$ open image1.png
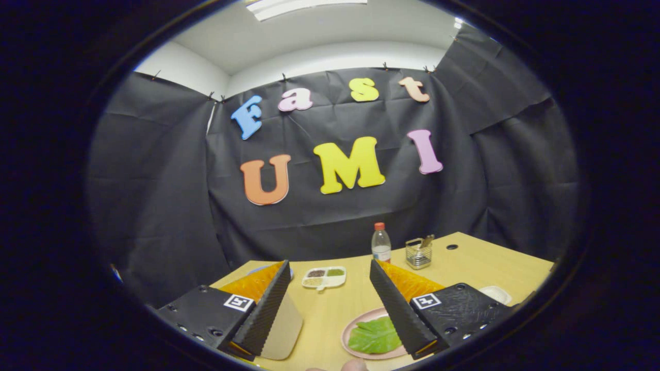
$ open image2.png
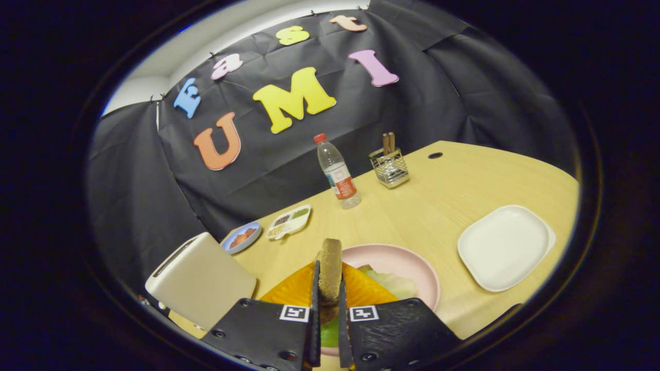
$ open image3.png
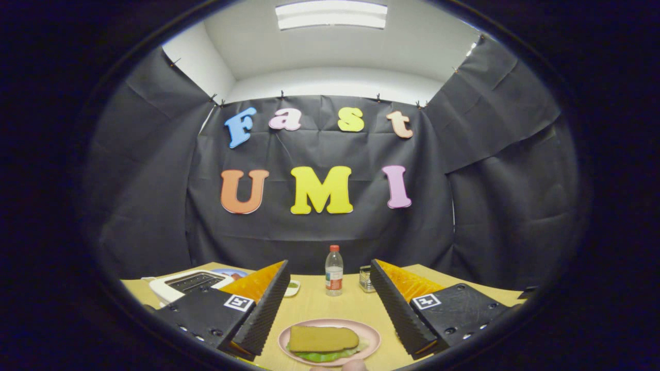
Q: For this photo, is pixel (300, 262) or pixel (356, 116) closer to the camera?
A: pixel (300, 262)
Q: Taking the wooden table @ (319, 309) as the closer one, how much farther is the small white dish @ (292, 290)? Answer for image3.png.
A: 0.122 m
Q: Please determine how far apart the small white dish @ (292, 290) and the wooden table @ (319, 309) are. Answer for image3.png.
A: 0.166 m
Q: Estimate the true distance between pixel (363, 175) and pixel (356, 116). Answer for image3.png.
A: 0.537 m
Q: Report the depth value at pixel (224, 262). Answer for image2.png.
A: 0.213 m
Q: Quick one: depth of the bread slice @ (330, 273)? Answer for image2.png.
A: 0.108 m
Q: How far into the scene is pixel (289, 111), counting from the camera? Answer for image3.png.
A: 1.087 m
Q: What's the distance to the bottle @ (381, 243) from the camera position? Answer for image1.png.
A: 0.486 m
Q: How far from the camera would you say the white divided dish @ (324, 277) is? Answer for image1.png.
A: 0.533 m
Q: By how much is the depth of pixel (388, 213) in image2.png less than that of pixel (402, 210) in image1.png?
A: 0.514 m
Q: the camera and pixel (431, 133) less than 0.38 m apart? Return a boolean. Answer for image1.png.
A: false
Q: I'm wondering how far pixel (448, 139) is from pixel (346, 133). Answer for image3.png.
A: 0.758 m
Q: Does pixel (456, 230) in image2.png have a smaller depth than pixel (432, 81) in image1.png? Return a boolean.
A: true
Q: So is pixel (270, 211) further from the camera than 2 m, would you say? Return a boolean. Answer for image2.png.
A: false
